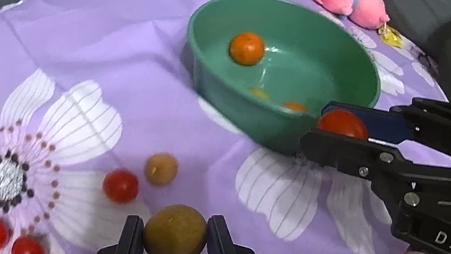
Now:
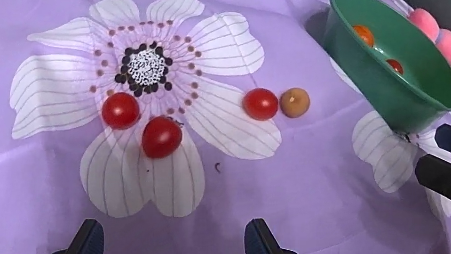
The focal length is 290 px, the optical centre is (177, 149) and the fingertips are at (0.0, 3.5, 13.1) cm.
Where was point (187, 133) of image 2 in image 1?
[55, 239]
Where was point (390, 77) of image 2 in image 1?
[259, 108]
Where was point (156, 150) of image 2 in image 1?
out of view
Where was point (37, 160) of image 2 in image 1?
out of view
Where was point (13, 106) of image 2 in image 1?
out of view
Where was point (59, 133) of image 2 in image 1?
out of view
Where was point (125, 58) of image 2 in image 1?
out of view
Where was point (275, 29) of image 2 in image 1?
[137, 81]
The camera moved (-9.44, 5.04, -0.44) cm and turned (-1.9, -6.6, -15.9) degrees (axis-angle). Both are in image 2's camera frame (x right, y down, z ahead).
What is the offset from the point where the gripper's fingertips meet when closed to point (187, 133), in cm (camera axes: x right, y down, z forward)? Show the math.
Match in image 1: (55, 239)
Lens distortion: too large to triangulate
Depth ≈ 22.3 cm
Right of the camera = (x - centre x) × depth / focal length = (187 - 177) × 22.3 / 290 = 0.8 cm
Down from the camera = (y - centre y) × depth / focal length = (133 - 149) × 22.3 / 290 = -1.2 cm
Offset = (right, down, depth) - fingertips = (0.8, -1.2, 22.3) - (0.0, 3.5, 13.1) = (0.8, -4.7, 9.2) cm
If I closed now, would that point be between the fingertips? no
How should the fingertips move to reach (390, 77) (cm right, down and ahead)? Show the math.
Match in image 1: (259, 108)
Lens distortion: too large to triangulate
Depth ≈ 20.3 cm
Right of the camera ≈ 19.1 cm
Down from the camera ≈ -6.4 cm
Offset = (right, down, depth) - fingertips = (19.1, -6.4, 20.3) - (0.0, 3.5, 13.1) = (19.1, -9.9, 7.2) cm
If I closed now, would that point be between the fingertips? no
